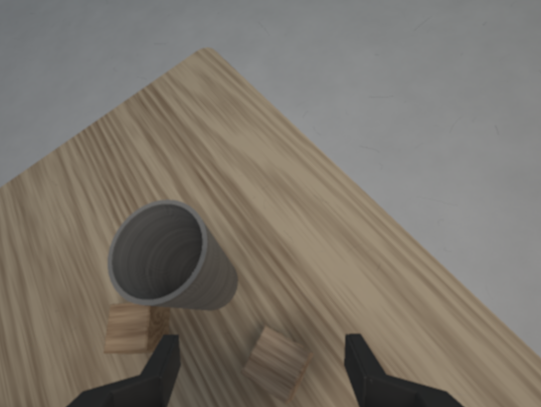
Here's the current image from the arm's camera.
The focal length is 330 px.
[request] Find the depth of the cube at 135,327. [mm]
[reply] 248
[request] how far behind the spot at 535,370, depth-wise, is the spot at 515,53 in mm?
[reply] 103
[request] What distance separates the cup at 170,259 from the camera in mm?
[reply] 260
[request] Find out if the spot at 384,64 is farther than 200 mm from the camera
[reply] Yes.
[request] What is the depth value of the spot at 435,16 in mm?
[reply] 367
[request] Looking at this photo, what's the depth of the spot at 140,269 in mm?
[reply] 227
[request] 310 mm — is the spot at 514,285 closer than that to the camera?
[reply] Yes.
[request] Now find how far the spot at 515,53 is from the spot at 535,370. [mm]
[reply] 276
